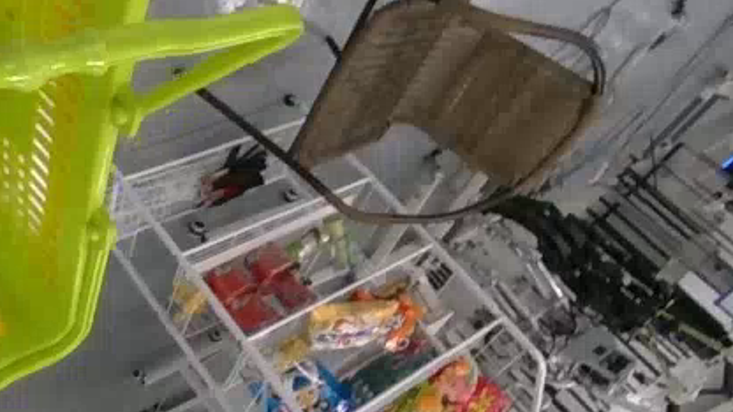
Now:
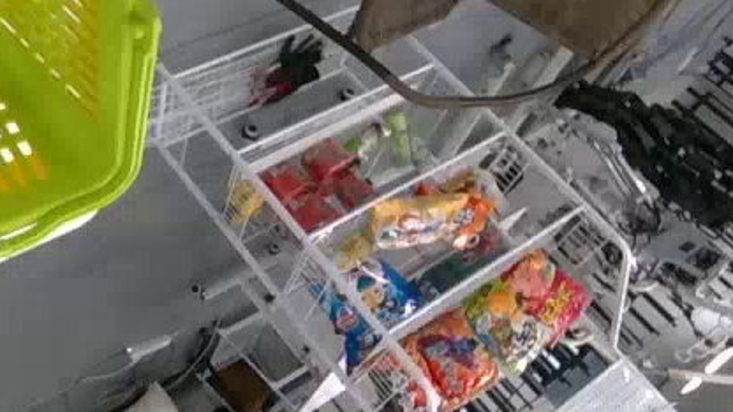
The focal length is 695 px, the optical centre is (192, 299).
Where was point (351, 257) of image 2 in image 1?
[288, 358]
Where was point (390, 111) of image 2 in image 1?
[328, 219]
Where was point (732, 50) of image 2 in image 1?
[637, 166]
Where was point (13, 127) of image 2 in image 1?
out of view
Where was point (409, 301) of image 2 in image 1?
[342, 402]
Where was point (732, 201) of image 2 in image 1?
[638, 308]
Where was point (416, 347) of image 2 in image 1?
out of view
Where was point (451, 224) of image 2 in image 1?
[383, 328]
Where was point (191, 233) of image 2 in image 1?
[135, 319]
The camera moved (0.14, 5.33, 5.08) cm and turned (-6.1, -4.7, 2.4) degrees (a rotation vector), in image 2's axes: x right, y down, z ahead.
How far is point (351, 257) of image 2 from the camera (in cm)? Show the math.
Match in image 1: (288, 358)
Lens distortion: small
With the camera's turn undone = (288, 358) rotated by (6.1, 4.7, -2.4) degrees = (347, 279)
Disparity in y = 279 - 257 = 22 px
Pixels from centre = 279 - 299 = -20 px
Depth = (focal length * move down - pixels from centre * move ahead) / disparity = (695 * 5.33 - (-20) * 5.08) / 22 = (3704.35 - (-101.6)) / 22 = 3805.95 / 22 = 173.0 cm
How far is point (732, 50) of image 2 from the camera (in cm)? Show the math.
Match in image 1: (637, 166)
Lens distortion: too large to triangulate
Depth ≈ 606.1 cm
